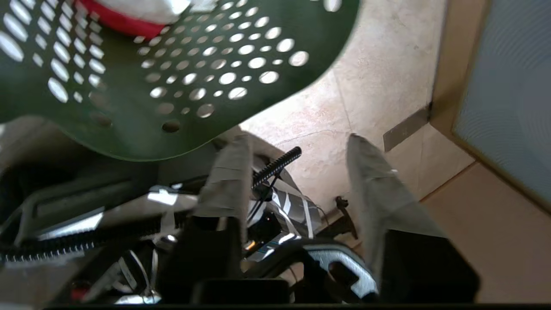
Pixel [277, 233] lies at roughly 58.0 cm from the camera.
In this image, the depth of pixel [112, 230] is roughly 41.7 cm.
The camera's distance to pixel [258, 230] comes out to 58.9 cm.
The distance from the camera to pixel [119, 243] is 41.0 cm.
Of pixel [57, 240] and pixel [156, 182], the lower depth value goes to pixel [57, 240].
Along the camera's viewing axis, pixel [174, 175] is 47.4 cm out.
